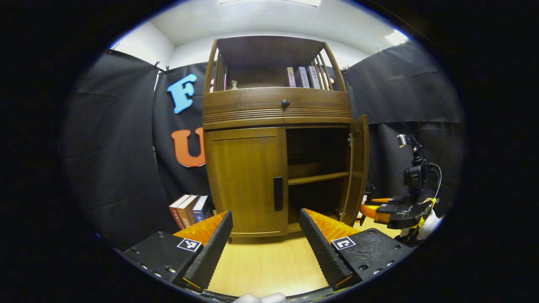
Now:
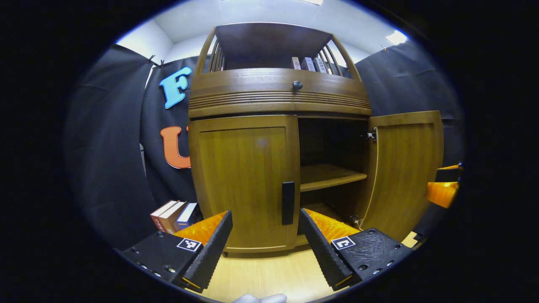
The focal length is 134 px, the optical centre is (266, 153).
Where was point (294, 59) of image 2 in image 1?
[289, 69]
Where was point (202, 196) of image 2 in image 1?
[214, 190]
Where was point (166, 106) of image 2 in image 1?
[175, 111]
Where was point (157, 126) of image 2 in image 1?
[168, 129]
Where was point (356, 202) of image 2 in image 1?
[341, 196]
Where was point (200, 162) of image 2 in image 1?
[214, 165]
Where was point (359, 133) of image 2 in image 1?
[342, 138]
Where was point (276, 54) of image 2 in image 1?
[274, 62]
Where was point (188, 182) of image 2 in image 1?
[199, 179]
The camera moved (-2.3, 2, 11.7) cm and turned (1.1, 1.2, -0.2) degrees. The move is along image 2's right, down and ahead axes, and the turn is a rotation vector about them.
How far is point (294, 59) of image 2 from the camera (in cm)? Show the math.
Same point in image 1: (289, 69)
Lens distortion: too large to triangulate
Estimated depth ≈ 51.5 cm
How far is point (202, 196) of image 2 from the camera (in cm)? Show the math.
Same point in image 1: (214, 190)
Lens distortion: too large to triangulate
Estimated depth ≈ 32.1 cm
